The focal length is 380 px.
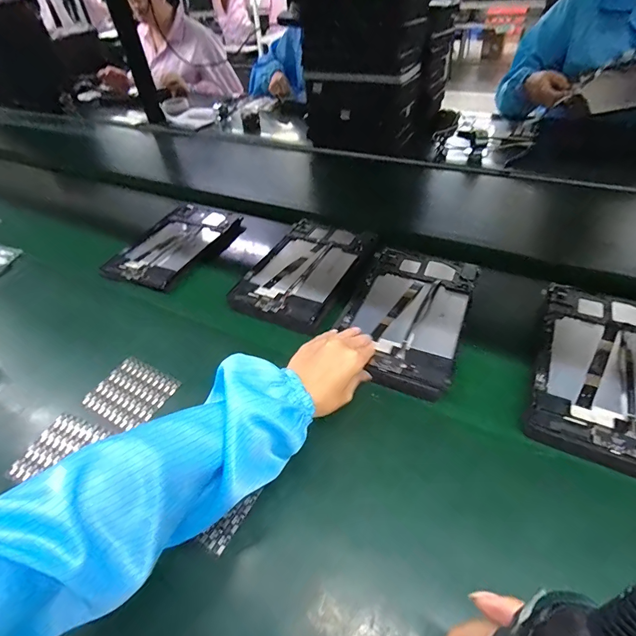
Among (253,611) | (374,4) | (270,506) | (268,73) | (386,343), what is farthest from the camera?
(268,73)

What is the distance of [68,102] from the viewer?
1588 millimetres

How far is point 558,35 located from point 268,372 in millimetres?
1165

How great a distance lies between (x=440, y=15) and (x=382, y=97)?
8.24 inches

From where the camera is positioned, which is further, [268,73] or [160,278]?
[268,73]

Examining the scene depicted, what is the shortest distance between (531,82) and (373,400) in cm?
88.8

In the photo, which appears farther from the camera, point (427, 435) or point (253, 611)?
point (427, 435)

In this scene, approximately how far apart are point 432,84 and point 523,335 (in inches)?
27.92

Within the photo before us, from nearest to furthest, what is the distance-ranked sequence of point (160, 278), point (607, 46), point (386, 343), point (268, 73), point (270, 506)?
point (270, 506) → point (386, 343) → point (160, 278) → point (607, 46) → point (268, 73)

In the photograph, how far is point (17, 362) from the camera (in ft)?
1.792

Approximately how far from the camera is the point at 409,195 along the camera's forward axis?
0.966 meters

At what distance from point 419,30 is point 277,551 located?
957 millimetres

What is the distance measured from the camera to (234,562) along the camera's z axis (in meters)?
0.349

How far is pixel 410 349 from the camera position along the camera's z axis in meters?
0.461

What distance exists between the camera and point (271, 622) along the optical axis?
322 mm

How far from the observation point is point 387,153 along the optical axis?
36.97 inches

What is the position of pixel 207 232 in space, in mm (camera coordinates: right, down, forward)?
(-208, -162, 727)

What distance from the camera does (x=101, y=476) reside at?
25.9 centimetres

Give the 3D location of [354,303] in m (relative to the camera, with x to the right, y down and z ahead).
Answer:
(0.051, -0.020, 0.532)

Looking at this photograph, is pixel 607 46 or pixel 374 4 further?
pixel 607 46

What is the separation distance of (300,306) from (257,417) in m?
0.235

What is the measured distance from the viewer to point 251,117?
115.4 centimetres

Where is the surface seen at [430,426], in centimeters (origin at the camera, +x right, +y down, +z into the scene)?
(11.9, 11.6, 40.9)
